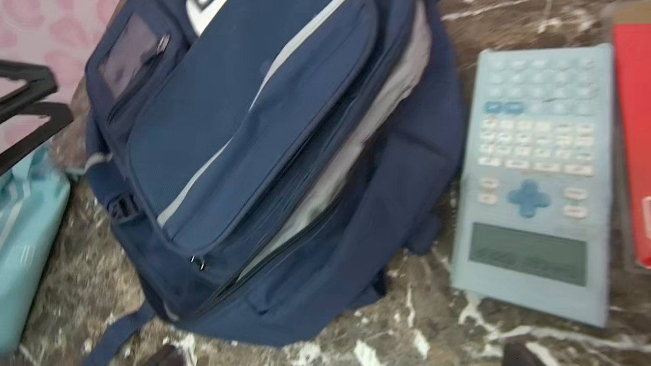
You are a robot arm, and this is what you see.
Input: Which answer, left or right, is the true side of the gripper where the pale blue calculator sits in the camera view?
Output: right
Input: Suppose two copies of the pale blue calculator slid sideways at the same speed in opposite directions. Which way, right or left, is the one that exits the photo first going?
Output: right
